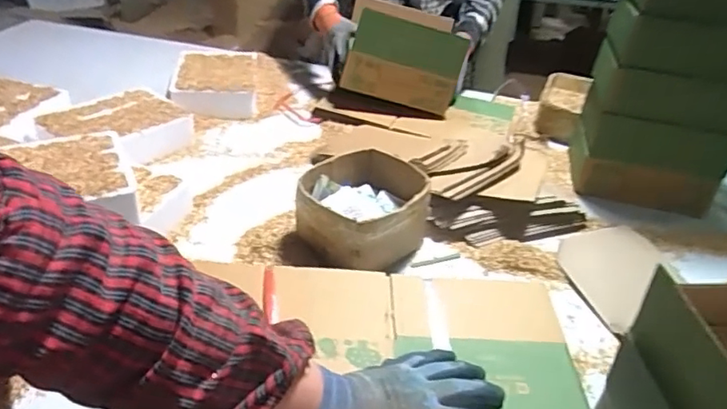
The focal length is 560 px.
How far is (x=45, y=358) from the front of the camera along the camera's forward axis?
0.33 metres

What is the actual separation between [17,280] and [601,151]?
1.03m

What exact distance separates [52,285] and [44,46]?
5.486ft

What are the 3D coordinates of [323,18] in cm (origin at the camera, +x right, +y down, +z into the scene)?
(-9.5, -44.3, 133.1)

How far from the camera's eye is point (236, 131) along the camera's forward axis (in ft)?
4.06

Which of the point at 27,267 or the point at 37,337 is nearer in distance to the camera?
the point at 27,267

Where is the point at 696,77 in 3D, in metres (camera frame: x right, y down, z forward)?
(0.565, -0.217, 0.947)

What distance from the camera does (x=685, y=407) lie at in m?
0.52

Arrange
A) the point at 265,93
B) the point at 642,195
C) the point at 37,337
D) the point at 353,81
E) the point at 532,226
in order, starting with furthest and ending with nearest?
the point at 265,93 → the point at 353,81 → the point at 642,195 → the point at 532,226 → the point at 37,337

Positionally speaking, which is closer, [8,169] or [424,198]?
[8,169]

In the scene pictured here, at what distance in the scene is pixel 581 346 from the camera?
797mm

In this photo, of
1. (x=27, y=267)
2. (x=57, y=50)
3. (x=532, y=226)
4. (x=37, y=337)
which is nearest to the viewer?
(x=27, y=267)

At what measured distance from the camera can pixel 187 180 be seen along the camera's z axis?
1.02 metres

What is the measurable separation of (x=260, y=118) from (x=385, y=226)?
0.60 meters

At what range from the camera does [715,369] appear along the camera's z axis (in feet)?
1.60

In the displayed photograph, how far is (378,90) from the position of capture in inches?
48.81

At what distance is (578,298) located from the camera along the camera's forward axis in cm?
88.2

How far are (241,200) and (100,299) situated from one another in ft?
2.27

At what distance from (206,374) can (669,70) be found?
92.3 cm

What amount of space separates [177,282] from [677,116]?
0.95m

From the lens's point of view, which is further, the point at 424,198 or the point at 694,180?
the point at 694,180

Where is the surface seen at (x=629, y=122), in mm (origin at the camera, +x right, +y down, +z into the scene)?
(495, -152, 1037)

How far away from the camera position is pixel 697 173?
1.03 meters
